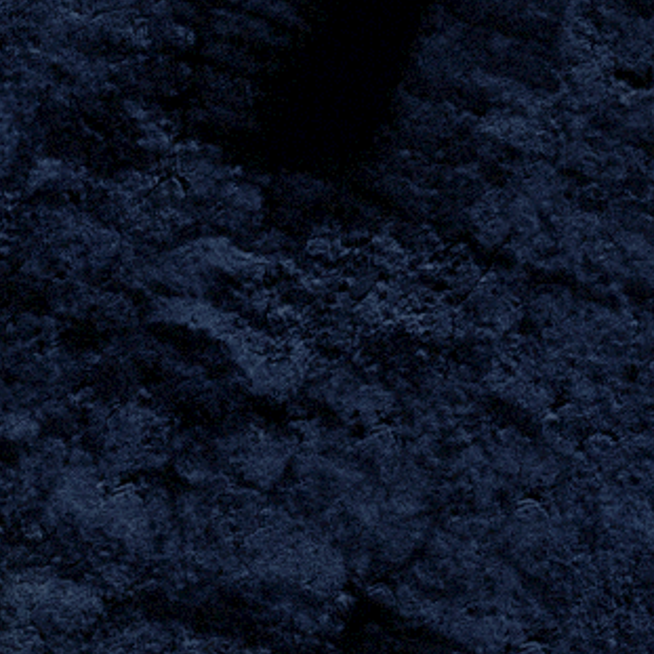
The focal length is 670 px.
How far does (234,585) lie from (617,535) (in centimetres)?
78

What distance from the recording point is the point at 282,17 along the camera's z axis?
1.49 m

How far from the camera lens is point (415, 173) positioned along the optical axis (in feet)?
4.85

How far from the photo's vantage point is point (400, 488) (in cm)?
137

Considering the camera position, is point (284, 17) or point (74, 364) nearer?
point (74, 364)

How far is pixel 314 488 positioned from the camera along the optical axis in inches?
53.0

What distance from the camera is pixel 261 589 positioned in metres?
1.30

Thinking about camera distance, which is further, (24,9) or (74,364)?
(24,9)

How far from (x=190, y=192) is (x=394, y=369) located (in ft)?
1.80

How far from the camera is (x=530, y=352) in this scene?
145 centimetres

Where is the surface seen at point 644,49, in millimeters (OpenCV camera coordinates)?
(620, -536, 1587)

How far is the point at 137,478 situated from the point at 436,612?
0.67 meters

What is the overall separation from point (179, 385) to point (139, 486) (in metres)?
0.22

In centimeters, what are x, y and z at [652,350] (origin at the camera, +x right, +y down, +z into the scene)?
(65, 6, 149)

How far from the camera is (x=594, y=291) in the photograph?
1.49 metres

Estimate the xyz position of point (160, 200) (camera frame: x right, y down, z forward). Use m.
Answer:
(-0.35, -0.25, 1.40)

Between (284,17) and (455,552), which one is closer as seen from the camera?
(455,552)

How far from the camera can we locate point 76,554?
4.11ft

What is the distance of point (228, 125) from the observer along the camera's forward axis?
1440 mm

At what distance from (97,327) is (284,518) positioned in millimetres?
546

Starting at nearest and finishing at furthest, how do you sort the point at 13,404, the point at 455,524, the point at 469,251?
1. the point at 13,404
2. the point at 455,524
3. the point at 469,251

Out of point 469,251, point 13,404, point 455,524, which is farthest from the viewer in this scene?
point 469,251

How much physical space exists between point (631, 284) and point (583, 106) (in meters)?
0.37
